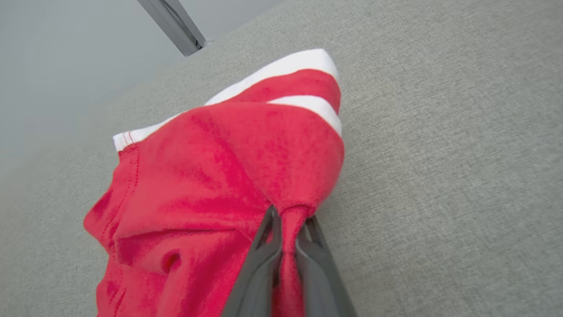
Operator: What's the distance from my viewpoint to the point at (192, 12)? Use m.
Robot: Maybe 0.573 m.
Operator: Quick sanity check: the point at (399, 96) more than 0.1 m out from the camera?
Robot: Yes.
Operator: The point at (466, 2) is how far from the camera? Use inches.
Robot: The depth is 8.1 in.
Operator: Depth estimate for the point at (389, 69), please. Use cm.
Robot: I'd say 19.9 cm.
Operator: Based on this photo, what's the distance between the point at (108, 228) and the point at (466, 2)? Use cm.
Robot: approx 30.1 cm
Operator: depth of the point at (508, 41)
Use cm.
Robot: 17.2 cm.
